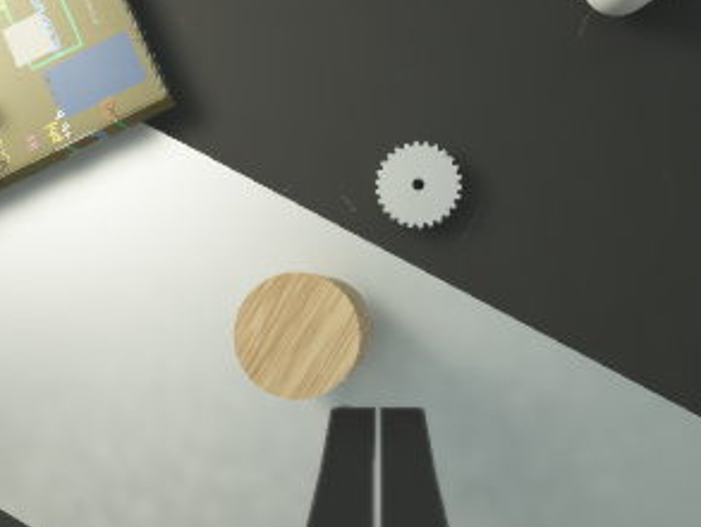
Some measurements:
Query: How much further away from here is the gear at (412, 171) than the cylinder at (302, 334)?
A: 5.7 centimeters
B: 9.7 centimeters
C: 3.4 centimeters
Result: A
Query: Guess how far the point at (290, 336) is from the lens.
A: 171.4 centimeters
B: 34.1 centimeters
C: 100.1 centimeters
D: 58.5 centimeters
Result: B
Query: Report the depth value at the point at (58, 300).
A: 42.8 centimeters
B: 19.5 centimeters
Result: A
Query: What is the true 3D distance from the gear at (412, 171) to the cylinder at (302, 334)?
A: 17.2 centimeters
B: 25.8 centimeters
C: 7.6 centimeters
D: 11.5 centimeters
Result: D
